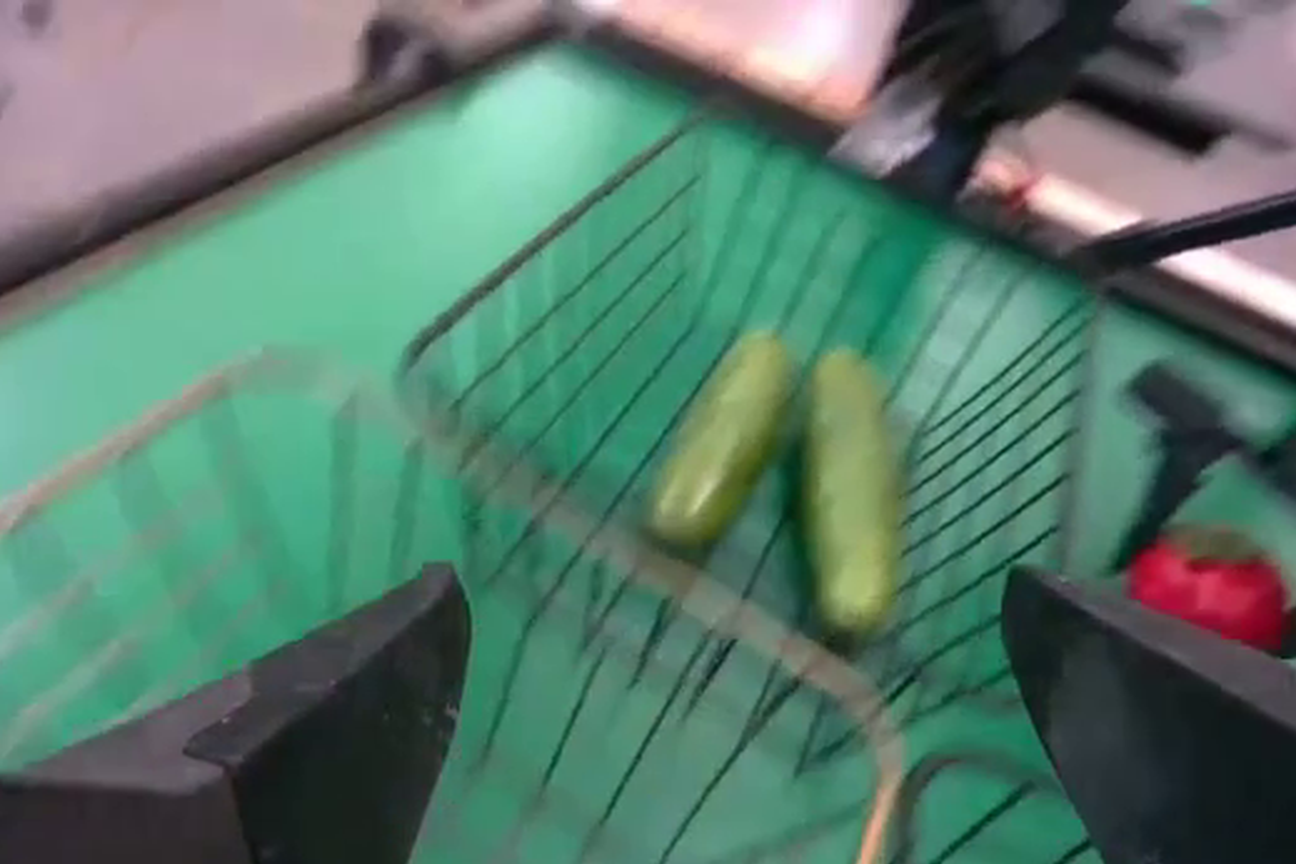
Compared with the spot now at the image centre, does the red tomato at 1202,575 slip out of the picture later or earlier when the camera turns left? earlier
Going to the cucumber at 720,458 after the red tomato at 1202,575, would the gripper head left or right? left
